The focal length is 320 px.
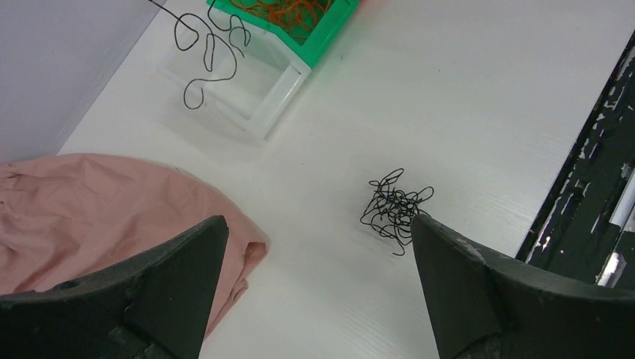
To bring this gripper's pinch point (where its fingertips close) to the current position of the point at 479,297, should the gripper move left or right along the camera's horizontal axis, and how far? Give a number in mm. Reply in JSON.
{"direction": "right", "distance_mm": 43}

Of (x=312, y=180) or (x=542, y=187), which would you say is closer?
(x=542, y=187)

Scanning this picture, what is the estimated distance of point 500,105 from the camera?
1.258 feet

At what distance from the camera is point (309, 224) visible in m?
0.41

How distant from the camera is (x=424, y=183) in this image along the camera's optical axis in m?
0.38

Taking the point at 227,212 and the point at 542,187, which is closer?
the point at 542,187

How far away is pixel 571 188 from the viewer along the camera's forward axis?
1.111 ft

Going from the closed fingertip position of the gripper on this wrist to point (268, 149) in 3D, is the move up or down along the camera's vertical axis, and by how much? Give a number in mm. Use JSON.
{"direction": "up", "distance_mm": 61}

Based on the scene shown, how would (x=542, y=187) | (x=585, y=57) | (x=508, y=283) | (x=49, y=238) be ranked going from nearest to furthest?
1. (x=508, y=283)
2. (x=542, y=187)
3. (x=585, y=57)
4. (x=49, y=238)

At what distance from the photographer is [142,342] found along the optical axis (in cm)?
7.9

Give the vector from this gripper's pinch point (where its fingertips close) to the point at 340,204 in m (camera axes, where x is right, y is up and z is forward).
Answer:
(0.024, -0.012, 0.255)

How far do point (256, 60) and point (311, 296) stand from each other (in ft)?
1.18

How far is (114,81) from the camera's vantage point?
58.7cm

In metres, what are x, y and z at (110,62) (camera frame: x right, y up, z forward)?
(-0.395, 0.219, 0.595)

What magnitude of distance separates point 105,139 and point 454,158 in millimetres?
558

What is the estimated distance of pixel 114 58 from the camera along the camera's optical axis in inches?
23.46

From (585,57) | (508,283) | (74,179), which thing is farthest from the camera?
(74,179)

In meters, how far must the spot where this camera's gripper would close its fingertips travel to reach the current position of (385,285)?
0.25

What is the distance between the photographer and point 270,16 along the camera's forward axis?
0.50m

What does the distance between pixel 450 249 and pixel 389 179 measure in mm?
296

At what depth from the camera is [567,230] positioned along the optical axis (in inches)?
12.96

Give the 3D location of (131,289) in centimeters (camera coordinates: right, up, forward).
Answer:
(-4.4, -2.5, 7.4)

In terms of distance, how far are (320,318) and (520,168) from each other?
28.4cm

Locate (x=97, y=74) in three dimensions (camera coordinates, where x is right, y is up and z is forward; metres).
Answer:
(-0.415, 0.196, 0.590)

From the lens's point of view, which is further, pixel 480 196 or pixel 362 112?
pixel 362 112

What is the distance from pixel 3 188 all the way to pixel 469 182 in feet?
2.29

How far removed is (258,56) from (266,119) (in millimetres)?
125
